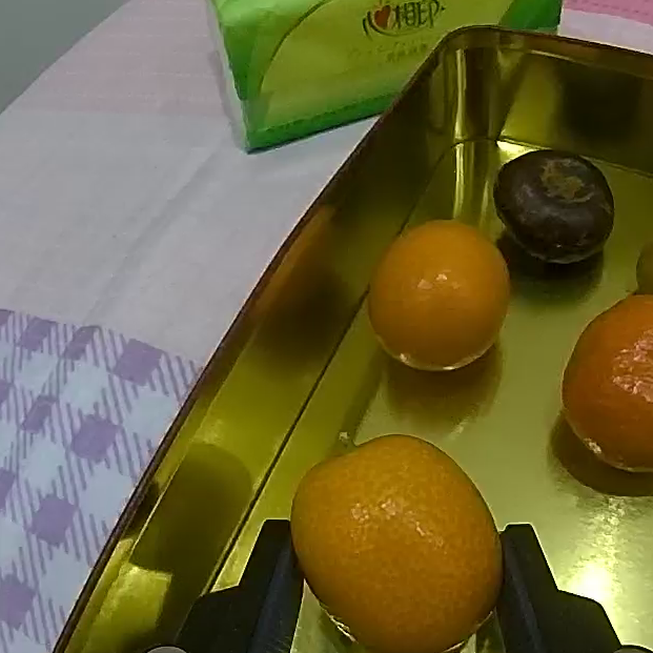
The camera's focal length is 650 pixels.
Q: Width across the smaller orange mandarin at pixel <441, 293>, please. Give it in mm. Digits only.
A: 34
Q: What's the depth to the dark purple-brown round fruit at pixel <551, 206>, in mm? Digits only.
A: 179
Q: Would you say the smaller orange mandarin at pixel <441, 293> or the round orange mandarin at pixel <398, 546> is farther from the camera?
A: smaller orange mandarin
Q: Estimate how far the larger deep-orange mandarin at pixel <649, 381> lies from the smaller orange mandarin at pixel <441, 293> in the physical scene. Give it in mm. Digits only.
A: 53
